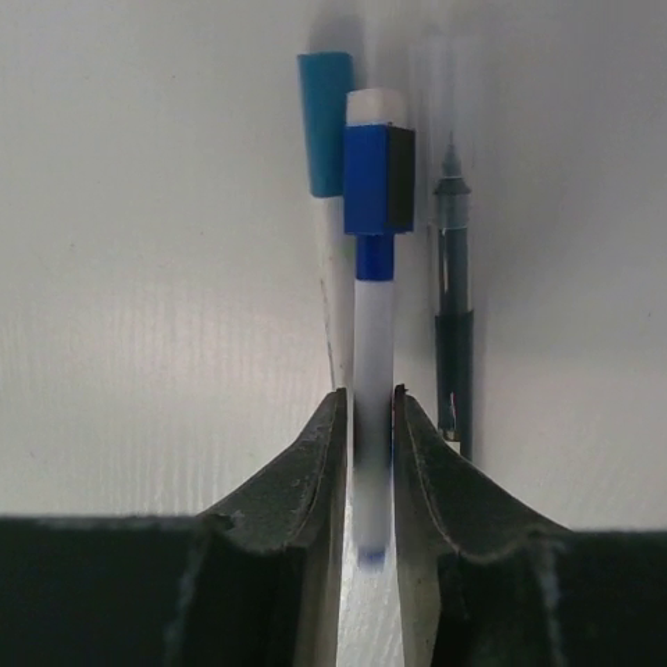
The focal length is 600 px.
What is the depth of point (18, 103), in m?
0.153
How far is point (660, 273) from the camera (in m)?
0.140
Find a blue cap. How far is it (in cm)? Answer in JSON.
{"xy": [325, 68], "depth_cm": 13.0}
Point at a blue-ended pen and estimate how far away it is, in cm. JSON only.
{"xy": [378, 138], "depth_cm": 12.5}
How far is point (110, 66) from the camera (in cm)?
14.4
